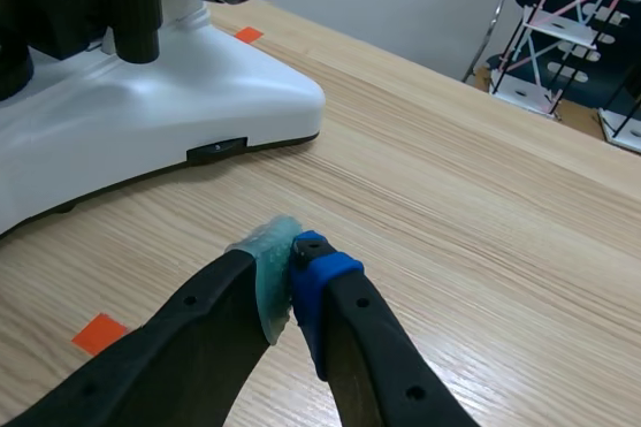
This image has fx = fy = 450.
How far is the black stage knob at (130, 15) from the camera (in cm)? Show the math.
True size ≈ 2.5 cm
Opposite edges: (108, 15), (161, 15)
Size in the image = 161 - 108 = 53 px
Depth = focal length · true size / size in the image = 450 · 2.5 / 53 = 21.2 cm
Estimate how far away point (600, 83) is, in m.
1.096
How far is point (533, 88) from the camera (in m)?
1.065
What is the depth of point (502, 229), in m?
0.330
